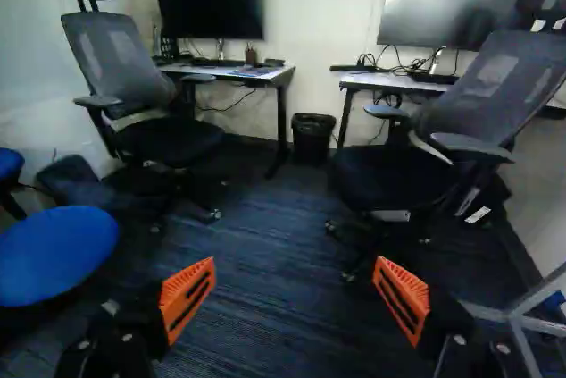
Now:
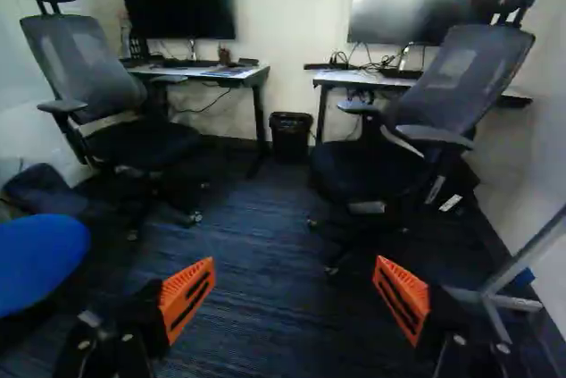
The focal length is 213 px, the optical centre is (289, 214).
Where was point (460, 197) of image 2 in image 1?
[488, 210]
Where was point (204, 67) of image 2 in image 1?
[231, 67]
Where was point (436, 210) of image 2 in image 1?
[463, 222]
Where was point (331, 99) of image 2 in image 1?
[356, 102]
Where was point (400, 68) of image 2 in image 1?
[430, 72]
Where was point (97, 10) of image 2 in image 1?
[131, 8]
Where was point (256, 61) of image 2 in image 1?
[282, 61]
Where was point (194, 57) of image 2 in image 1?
[221, 57]
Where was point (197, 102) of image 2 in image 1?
[222, 101]
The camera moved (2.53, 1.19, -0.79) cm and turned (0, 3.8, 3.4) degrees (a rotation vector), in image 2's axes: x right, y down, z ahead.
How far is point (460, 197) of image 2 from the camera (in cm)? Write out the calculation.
In image 1: (488, 210)
Lens distortion: small
Without the rotation = (488, 210) rotated by (0, -3.8, -3.4) degrees = (463, 199)
Shift in x = 463 − 460 = 3 px, too small to triangulate
Depth ≈ 140.4 cm
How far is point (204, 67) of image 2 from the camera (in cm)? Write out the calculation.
In image 1: (231, 67)
Lens distortion: small
Without the rotation = (231, 67) rotated by (0, -3.8, -3.4) degrees = (207, 68)
Shift in x = 207 − 204 = 3 px, too small to triangulate
Depth ≈ 159.6 cm
